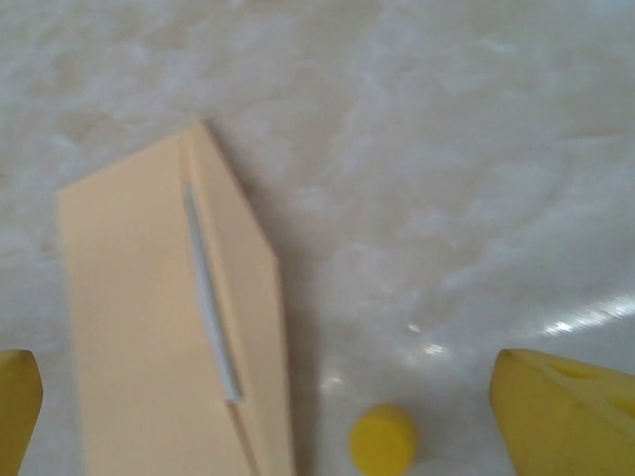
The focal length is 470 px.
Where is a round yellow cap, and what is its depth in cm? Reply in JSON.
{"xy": [384, 437], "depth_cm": 18.2}
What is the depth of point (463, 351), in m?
0.20
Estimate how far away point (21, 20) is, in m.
0.39
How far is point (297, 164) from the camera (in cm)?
25.5
